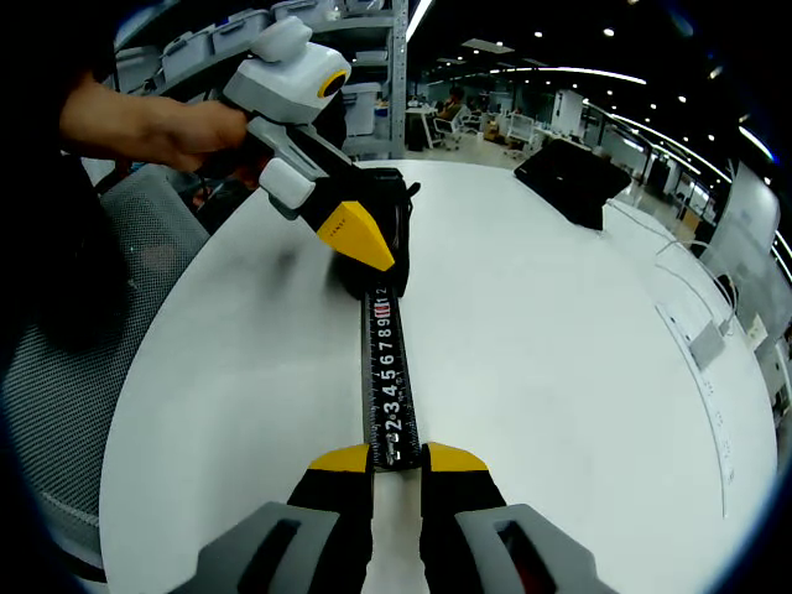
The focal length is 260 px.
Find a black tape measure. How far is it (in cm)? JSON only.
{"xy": [391, 427], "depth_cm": 11.4}
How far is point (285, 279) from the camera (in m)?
0.224
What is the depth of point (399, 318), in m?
0.165
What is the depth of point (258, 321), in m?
0.188
